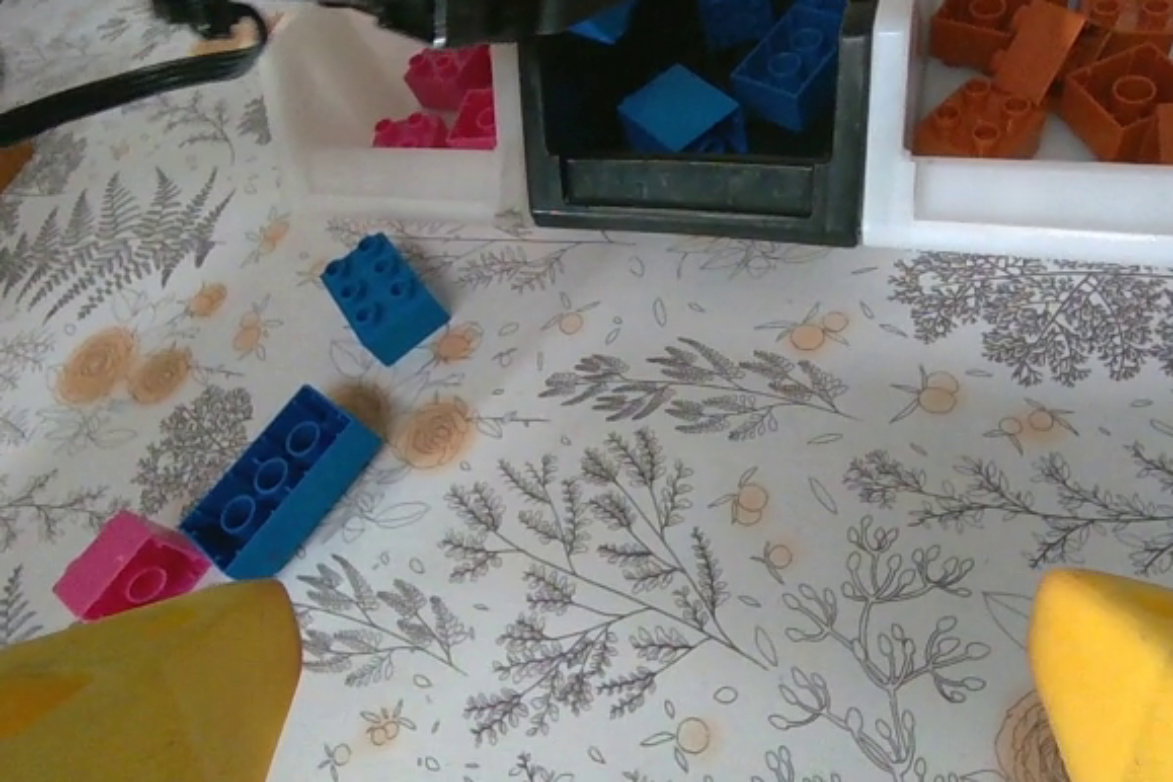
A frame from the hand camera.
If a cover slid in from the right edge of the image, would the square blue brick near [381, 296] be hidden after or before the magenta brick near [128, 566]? Before
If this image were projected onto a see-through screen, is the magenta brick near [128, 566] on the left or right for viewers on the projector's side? Left
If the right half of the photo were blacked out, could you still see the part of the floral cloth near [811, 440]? No
